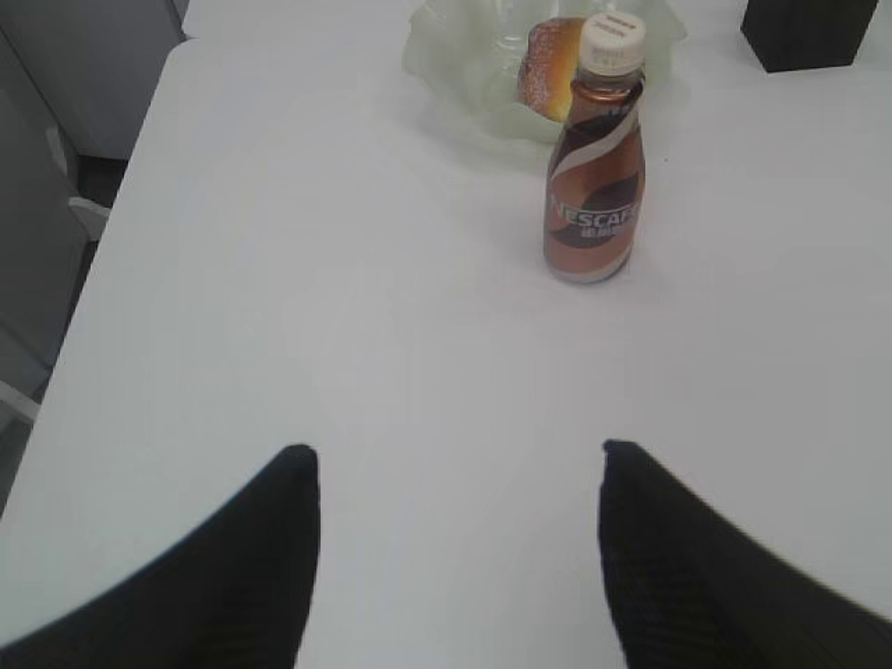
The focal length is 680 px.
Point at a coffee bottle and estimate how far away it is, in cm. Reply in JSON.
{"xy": [595, 167], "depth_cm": 37.7}
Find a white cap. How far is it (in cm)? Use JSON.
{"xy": [611, 41], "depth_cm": 33.4}
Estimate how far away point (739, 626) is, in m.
0.068
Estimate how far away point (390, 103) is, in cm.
58.8
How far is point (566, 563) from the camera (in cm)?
33.8
